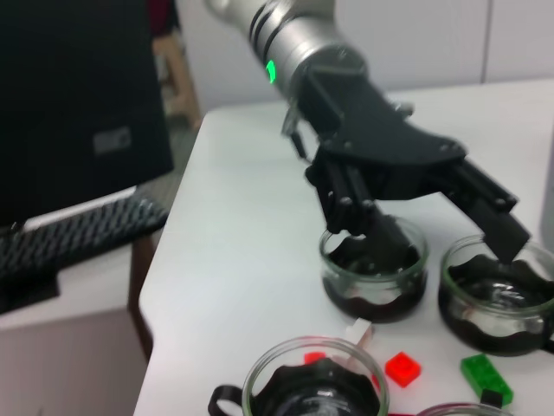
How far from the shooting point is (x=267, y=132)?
2.080 ft

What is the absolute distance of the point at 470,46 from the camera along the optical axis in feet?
2.226

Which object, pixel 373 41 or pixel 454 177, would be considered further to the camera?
pixel 373 41

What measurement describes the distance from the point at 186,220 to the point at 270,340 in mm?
176

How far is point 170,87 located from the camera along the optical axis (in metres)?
2.360

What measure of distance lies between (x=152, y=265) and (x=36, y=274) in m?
0.399

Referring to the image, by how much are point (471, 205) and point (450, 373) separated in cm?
10.2

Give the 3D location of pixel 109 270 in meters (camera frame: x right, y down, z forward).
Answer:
(-0.247, 0.085, 0.755)

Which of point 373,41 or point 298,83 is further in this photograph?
point 373,41

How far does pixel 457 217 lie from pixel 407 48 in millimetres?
320

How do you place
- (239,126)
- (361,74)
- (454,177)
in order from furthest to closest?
(239,126), (361,74), (454,177)

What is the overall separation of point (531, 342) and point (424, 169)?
0.418 feet

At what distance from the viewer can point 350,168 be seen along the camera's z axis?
0.941 ft

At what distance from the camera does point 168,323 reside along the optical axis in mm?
375

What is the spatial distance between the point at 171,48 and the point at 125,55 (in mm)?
1624

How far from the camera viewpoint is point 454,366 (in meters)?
0.318

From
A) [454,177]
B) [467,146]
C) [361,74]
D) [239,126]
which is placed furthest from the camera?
[239,126]

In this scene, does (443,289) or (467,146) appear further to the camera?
(467,146)

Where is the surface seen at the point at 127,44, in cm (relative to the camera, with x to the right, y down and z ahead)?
(-19.0, -20.5, 65.2)

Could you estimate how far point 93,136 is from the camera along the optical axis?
0.688 m

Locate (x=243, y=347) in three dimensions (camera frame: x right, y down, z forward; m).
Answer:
(-0.025, 0.090, 0.348)

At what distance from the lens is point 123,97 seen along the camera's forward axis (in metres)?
0.685

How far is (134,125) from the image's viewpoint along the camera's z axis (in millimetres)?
716
